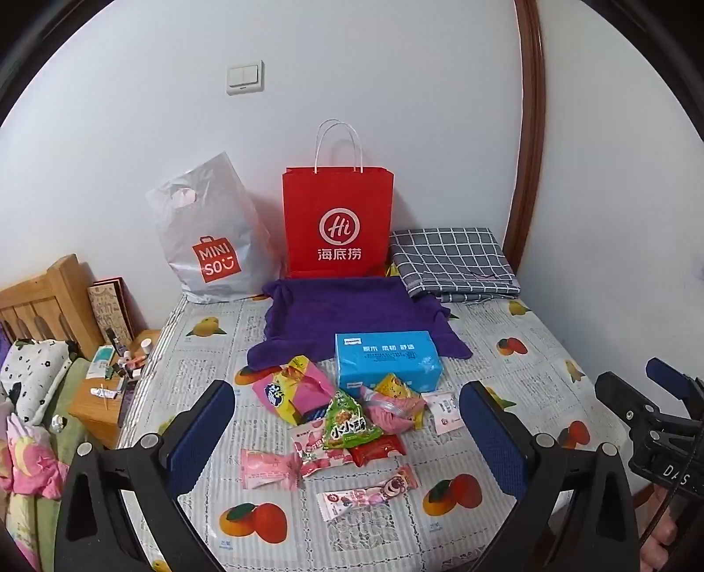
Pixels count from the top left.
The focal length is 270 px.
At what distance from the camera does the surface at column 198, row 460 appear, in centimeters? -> About 7.1cm from the camera.
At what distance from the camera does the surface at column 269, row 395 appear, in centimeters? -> The depth is 35.2cm.
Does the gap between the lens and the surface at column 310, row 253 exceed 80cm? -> no
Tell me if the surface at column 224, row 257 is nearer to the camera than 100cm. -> yes
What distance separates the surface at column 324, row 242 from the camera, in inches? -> It's 22.6in away.
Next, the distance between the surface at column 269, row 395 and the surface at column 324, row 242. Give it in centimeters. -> 34.7cm
